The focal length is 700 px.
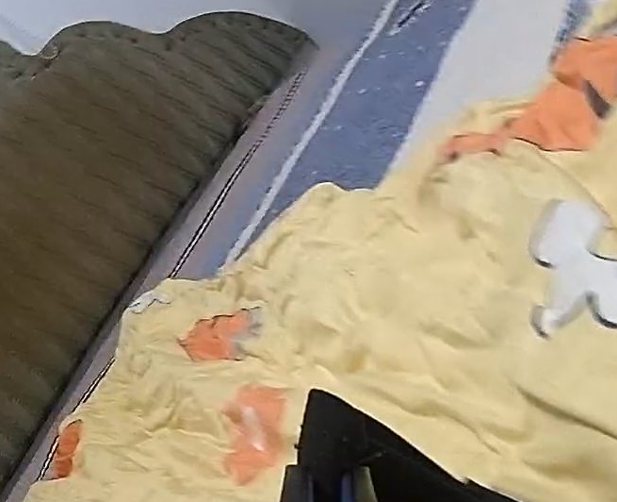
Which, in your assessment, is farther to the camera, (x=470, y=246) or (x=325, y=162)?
(x=325, y=162)

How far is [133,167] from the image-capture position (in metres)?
1.672

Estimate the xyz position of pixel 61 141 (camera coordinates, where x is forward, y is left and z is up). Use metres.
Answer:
(1.596, 0.589, 0.270)

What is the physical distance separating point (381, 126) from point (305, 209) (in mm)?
249

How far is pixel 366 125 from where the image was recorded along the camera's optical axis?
2.944 feet

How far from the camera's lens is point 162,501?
0.468 m

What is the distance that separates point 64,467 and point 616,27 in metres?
0.744

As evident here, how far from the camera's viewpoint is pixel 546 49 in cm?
58.1

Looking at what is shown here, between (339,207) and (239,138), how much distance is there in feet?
4.047

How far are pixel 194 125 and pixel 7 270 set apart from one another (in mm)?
618

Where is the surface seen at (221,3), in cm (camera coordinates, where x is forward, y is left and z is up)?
(198.5, 25.8, 73.6)

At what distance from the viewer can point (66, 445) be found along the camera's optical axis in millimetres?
844

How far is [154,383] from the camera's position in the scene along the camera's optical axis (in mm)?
701

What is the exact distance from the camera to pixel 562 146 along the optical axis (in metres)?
0.388

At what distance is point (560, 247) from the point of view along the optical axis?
0.948 feet

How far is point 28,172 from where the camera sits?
5.035ft

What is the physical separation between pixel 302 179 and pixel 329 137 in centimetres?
8.9

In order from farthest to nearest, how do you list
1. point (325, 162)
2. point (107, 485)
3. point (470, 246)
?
point (325, 162) > point (107, 485) > point (470, 246)

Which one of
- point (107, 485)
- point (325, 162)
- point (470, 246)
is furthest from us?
point (325, 162)

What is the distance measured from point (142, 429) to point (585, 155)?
1.526 ft

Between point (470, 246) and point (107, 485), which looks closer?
point (470, 246)

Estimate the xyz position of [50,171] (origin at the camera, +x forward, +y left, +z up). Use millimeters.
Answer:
(1561, 603, 194)
